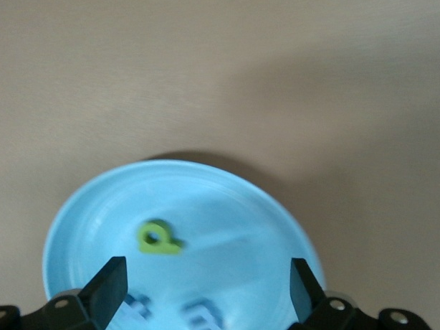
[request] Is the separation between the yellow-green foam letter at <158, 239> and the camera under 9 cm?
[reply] No
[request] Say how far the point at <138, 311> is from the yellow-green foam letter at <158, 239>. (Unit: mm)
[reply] 65 mm
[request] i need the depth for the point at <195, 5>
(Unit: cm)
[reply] 17.4 cm
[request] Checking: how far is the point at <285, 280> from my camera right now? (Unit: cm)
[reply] 20.1 cm
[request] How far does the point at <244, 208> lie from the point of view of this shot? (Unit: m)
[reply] 0.193 m
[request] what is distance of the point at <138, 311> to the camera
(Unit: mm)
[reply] 220 mm
